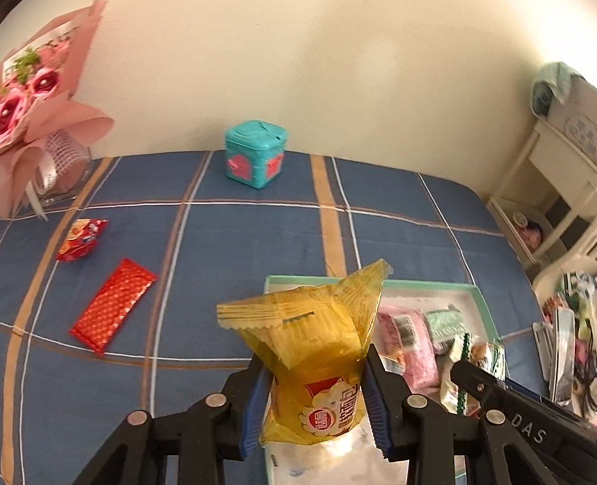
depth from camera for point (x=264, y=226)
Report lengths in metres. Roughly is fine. 0.37 m
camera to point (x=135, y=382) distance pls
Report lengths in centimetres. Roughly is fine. 21 cm
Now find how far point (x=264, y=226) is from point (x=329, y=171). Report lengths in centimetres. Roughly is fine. 20 cm
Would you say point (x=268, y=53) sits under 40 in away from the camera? yes
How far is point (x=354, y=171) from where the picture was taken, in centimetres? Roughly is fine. 51 cm
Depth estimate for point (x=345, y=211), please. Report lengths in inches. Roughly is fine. 16 in
